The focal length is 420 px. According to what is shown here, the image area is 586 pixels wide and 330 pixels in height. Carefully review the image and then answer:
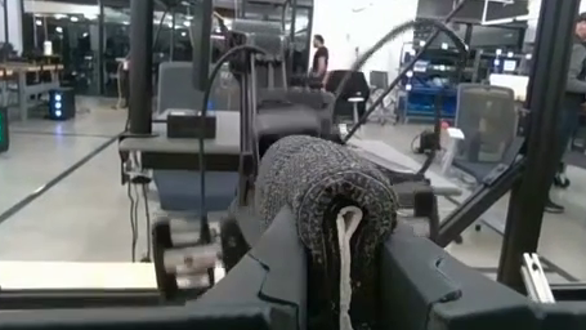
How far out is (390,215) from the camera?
0.280 ft

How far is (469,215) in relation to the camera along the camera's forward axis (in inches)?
21.34

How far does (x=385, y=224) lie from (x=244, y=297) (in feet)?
0.116

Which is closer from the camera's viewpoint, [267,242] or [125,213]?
[267,242]

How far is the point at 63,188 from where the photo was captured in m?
3.341

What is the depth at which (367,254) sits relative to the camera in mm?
85

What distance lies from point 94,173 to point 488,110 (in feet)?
11.137

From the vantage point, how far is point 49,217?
9.287 feet

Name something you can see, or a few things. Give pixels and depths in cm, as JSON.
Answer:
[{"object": "rolled gray towel", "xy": [326, 197], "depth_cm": 8.4}]

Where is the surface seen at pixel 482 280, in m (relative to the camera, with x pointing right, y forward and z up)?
(0.030, 0.066, -0.018)

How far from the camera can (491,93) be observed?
3.251 metres

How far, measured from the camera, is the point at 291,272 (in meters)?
0.068

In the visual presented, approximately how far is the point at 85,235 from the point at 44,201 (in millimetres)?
708

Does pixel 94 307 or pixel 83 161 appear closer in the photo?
pixel 94 307

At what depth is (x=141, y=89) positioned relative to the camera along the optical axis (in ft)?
2.977

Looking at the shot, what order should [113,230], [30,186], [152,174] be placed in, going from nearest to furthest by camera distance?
[152,174] < [113,230] < [30,186]

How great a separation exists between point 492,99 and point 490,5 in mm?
2216

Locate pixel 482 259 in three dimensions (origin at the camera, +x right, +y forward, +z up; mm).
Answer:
(1162, 2583, -580)
